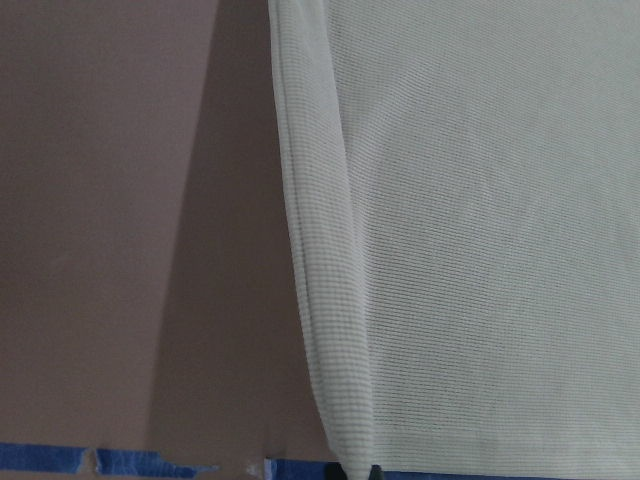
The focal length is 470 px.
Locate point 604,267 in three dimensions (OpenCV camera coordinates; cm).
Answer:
(18.3, 1.6, 29.9)

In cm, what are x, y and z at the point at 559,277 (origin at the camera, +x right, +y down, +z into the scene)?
(14.6, 2.1, 28.3)

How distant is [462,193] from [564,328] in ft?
0.343

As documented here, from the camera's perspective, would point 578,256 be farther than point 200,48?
Yes

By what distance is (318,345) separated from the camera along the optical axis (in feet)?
0.535

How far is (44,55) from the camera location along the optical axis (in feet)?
0.639

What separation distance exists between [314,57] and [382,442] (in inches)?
7.34

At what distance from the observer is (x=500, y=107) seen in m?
0.280

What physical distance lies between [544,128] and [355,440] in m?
0.233

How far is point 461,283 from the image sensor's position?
25.6 cm

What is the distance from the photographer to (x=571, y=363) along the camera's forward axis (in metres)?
0.278

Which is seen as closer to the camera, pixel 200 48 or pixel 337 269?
pixel 337 269

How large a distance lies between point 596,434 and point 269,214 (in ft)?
0.777

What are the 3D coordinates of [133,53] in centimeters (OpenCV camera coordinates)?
(-8.4, -8.5, 20.8)

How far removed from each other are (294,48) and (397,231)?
0.339ft

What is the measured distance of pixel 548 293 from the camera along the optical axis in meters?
0.278

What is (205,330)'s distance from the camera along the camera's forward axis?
0.205 meters

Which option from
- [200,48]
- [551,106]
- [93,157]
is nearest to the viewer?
[93,157]

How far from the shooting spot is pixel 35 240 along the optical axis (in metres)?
0.186

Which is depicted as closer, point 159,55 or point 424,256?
point 159,55

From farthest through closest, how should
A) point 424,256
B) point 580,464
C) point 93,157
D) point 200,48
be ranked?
point 580,464, point 424,256, point 200,48, point 93,157

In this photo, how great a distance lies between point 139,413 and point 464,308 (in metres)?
0.170

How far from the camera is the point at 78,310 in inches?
7.43
